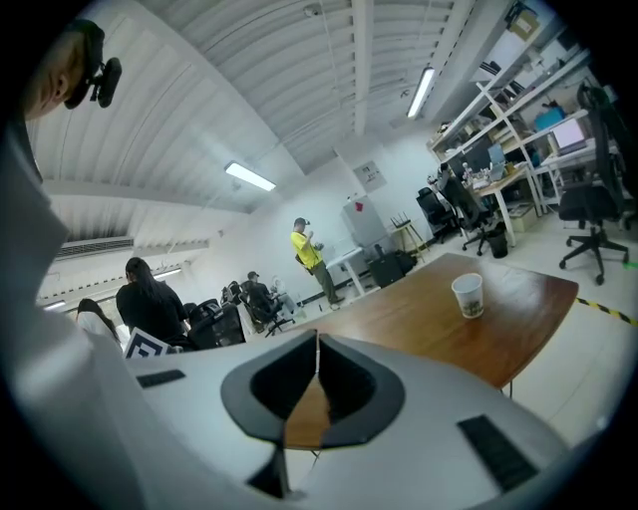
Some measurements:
> the spot at pixel 329,293 or the spot at pixel 322,209 nearer to camera
Answer in JSON.
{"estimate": "spot at pixel 329,293"}
> If I'm looking through this camera, how far away is the spot at pixel 342,160? Use m. Answer in JSON.
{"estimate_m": 3.0}
> Could you work out the distance between the spot at pixel 186,275 and the spot at pixel 413,164? Use m. Answer in JSON.
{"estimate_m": 7.1}
> The spot at pixel 294,118 is less than 3 metres from camera, true? Answer in JSON.
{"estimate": true}
> how far past the spot at pixel 404,343 is the spot at pixel 413,164, depth-wise
Use m. Answer in JSON.
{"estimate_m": 2.4}
